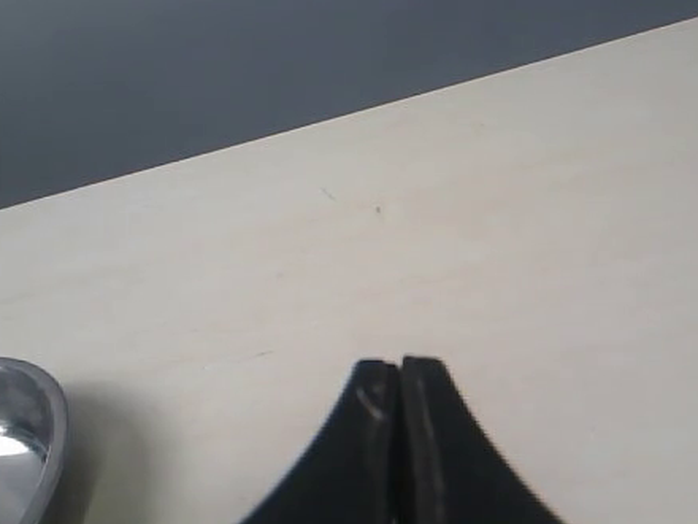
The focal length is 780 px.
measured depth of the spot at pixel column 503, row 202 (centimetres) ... 46.2
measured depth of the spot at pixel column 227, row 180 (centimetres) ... 60.5
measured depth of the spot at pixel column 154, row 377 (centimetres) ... 43.9
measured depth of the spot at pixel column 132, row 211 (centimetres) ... 61.7
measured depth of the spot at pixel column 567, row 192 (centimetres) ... 44.8
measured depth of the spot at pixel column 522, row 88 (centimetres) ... 57.4
